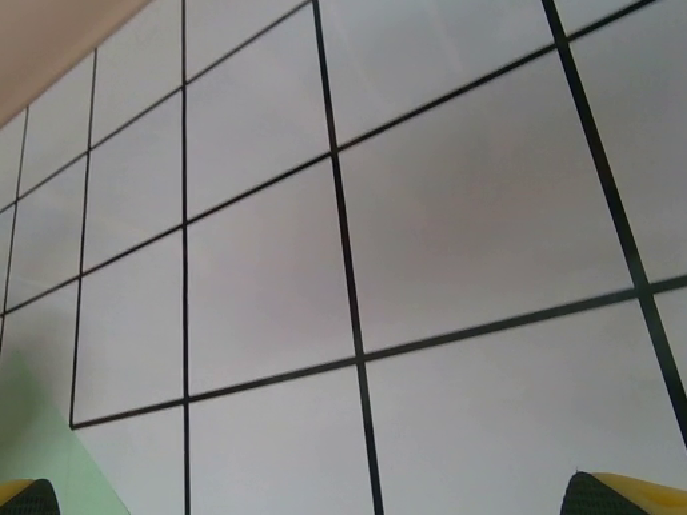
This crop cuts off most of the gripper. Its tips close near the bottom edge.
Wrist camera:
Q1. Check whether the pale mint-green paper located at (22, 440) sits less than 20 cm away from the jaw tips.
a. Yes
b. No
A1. b

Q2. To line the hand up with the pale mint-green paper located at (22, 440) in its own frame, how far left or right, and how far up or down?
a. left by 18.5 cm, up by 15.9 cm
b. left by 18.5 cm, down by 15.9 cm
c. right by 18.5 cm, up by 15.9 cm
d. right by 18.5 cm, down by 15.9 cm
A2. b

